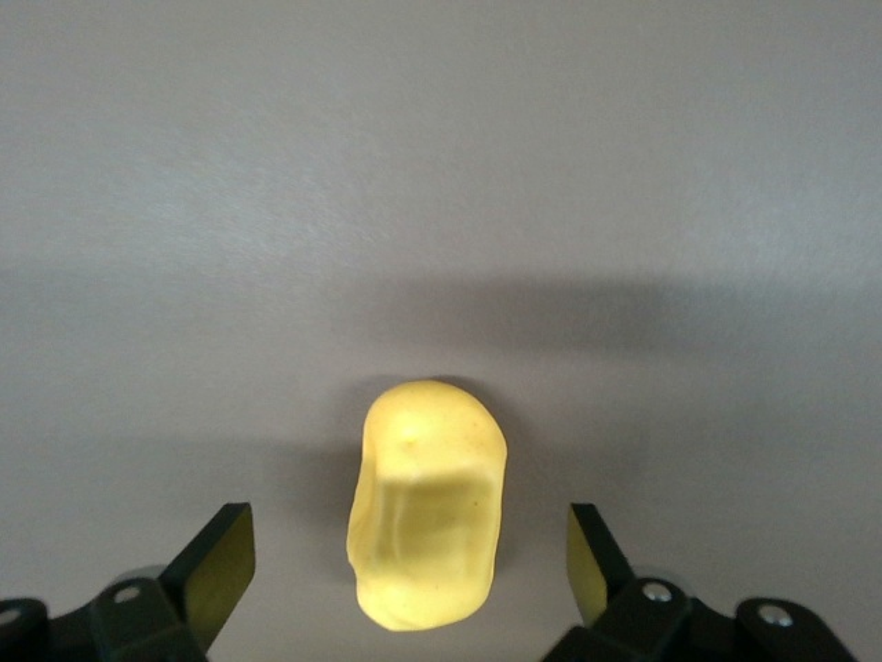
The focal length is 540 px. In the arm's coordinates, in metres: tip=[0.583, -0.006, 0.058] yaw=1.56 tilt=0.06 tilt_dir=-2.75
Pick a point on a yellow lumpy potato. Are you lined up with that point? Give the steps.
Yellow lumpy potato: pixel (427, 509)
Going straight down, the gripper lands at: (412, 533)
Gap right in the picture ~ 0.005 m
Gap up in the picture ~ 0.008 m
Picture right, in the arm's axes = (cos(yaw), sin(yaw)) = (cos(1.56), sin(1.56)) = (0.011, 1.000)
Picture up, in the arm's axes = (-sin(yaw), cos(yaw)) = (-1.000, 0.011)
Move = gap right * picture right + gap up * picture up = 0.005 * (0.011, 1.000) + 0.008 * (-1.000, 0.011) = (-0.008, 0.005) m
Goal = tip + move = (0.583, -0.006) + (-0.008, 0.005) = (0.575, -0.001) m
Distance to move = sqrt((-0.008)**2 + 0.005**2) = 0.009 m
Lined up (within 0.02 m)? 0.009 < 0.02, so yes
